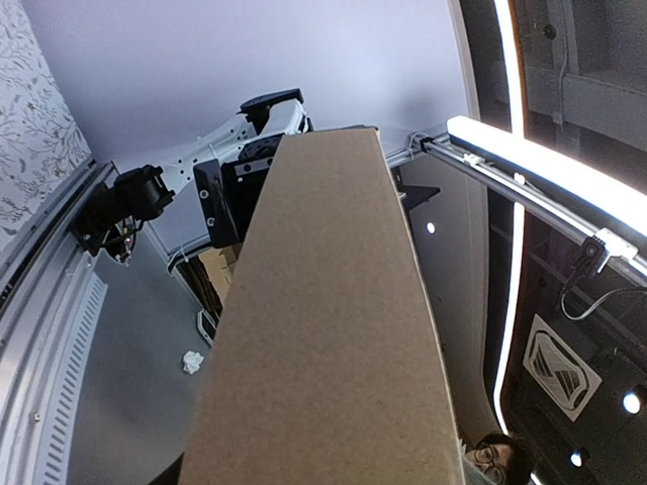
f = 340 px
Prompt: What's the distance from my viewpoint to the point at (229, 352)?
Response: 7.0 cm.

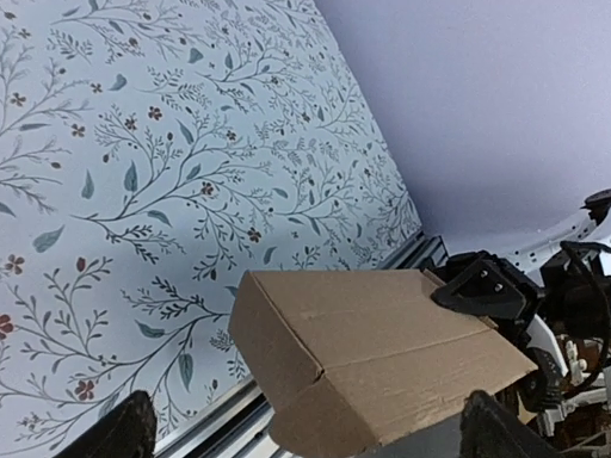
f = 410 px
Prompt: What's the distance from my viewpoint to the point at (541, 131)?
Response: 69.4 cm.

